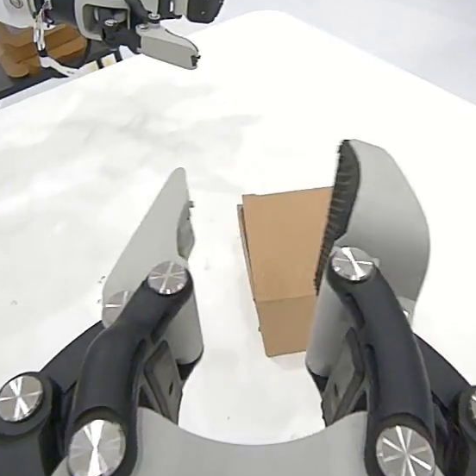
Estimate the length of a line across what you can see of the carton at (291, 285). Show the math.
Physical size ≈ 11.1 cm
Edges: (283, 191), (298, 352)
Size in the image = √((298 − 283)² + (352 − 191)²) = 162 px
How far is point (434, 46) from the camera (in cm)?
184.7
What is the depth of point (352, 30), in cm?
201.6
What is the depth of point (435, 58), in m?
1.788
